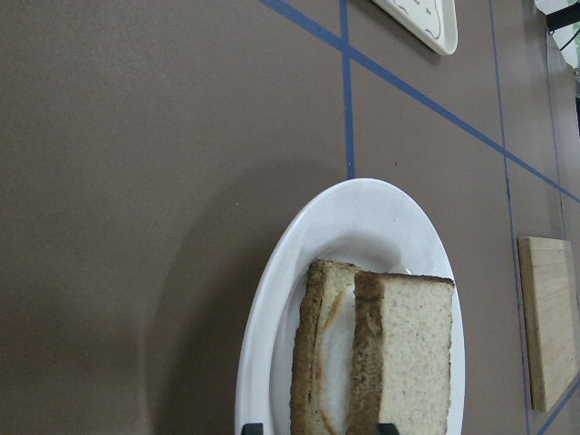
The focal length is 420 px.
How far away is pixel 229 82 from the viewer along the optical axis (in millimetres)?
219

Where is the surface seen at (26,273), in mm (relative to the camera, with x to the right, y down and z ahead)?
(-90, 18, 143)

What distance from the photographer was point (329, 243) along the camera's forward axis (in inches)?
9.34

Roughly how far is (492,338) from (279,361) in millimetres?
363

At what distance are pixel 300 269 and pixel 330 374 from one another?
0.181 ft

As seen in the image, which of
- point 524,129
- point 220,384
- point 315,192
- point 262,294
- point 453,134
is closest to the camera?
point 262,294

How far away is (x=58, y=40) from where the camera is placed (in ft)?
0.517

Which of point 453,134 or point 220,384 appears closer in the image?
point 220,384

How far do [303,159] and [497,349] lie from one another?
382 millimetres

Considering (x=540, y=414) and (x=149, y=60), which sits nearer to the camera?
(x=149, y=60)

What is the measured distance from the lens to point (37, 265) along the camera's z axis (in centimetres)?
14.6

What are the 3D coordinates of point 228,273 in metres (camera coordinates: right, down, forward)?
(-0.030, 0.026, 0.207)

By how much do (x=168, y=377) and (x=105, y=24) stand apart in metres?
0.148

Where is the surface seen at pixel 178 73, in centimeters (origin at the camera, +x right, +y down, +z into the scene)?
(-5.2, -6.8, 19.6)

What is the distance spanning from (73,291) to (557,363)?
2.339 ft

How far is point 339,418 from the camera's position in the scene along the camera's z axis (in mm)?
209

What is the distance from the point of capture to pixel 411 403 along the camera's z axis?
0.219 m

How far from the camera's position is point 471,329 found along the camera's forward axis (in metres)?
0.439

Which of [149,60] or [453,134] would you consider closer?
[149,60]

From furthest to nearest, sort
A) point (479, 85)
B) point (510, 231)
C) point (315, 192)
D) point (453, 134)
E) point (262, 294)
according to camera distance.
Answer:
1. point (510, 231)
2. point (479, 85)
3. point (453, 134)
4. point (315, 192)
5. point (262, 294)

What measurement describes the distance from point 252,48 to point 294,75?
0.036 meters

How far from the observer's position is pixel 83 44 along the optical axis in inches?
6.48

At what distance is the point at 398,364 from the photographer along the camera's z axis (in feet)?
0.681
